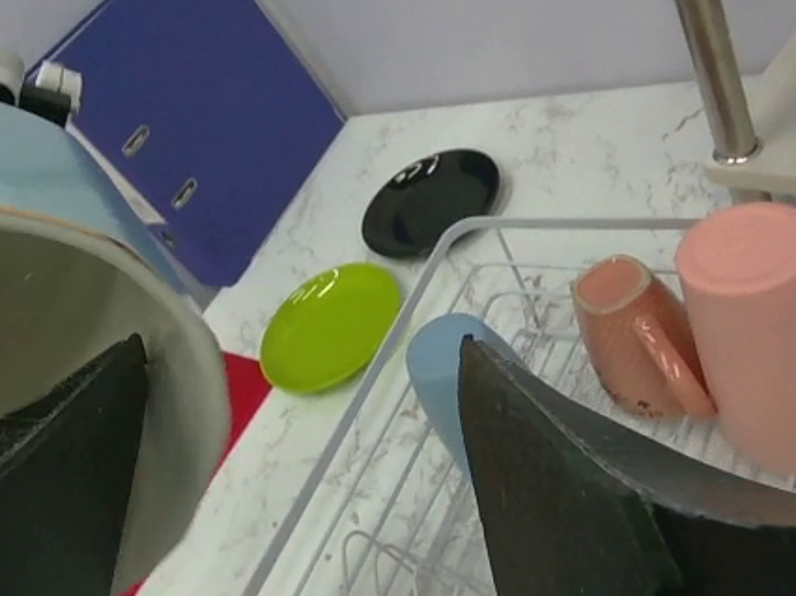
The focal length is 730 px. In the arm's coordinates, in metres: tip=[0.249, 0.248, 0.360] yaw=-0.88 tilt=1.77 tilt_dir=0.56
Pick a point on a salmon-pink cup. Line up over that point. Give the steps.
Salmon-pink cup: at (781, 342)
Where the gripper would land: below the picture
Gap right in the picture ~ 0.119 m
Gap up in the picture ~ 0.134 m
Picture right, in the arm's axes = (cos(yaw), sin(yaw)) = (cos(-0.88), sin(-0.88)) = (0.637, -0.771)
Picture up, in the arm's axes = (-sin(yaw), cos(yaw)) = (0.771, 0.637)
Move = gap right * picture right + gap up * picture up = 0.119 * (0.637, -0.771) + 0.134 * (0.771, 0.637) = (0.179, -0.006) m
Target = tip + move = (0.249, 0.248) + (0.179, -0.006) = (0.428, 0.242) m
Length of the move = sqrt(0.179**2 + (-0.006)**2) = 0.179 m
Lined up to begin with (within 0.02 m)? 0.179 >= 0.02, so no
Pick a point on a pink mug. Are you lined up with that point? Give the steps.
Pink mug: at (638, 337)
Where the gripper would land: below the picture
Gap right in the picture ~ 0.068 m
Gap up in the picture ~ 0.193 m
Picture right, in the arm's axes = (cos(yaw), sin(yaw)) = (cos(-0.88), sin(-0.88)) = (0.637, -0.771)
Picture up, in the arm's axes = (-sin(yaw), cos(yaw)) = (0.771, 0.637)
Move = gap right * picture right + gap up * picture up = 0.068 * (0.637, -0.771) + 0.193 * (0.771, 0.637) = (0.192, 0.071) m
Target = tip + move = (0.249, 0.248) + (0.192, 0.071) = (0.441, 0.319) m
Length of the move = sqrt(0.192**2 + 0.071**2) = 0.205 m
Lined up (within 0.02 m)? 0.205 >= 0.02, so no
